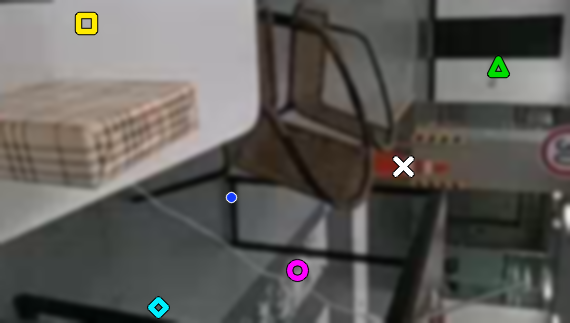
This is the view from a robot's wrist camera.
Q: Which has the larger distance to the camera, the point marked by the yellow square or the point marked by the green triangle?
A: point marked by the green triangle
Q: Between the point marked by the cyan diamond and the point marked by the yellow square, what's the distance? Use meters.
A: 1.70
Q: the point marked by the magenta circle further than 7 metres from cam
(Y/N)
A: N
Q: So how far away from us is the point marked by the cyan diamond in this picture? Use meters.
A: 1.93
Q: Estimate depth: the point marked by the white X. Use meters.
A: 4.73
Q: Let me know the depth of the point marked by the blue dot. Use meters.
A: 2.38
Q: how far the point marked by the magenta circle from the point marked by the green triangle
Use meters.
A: 7.66
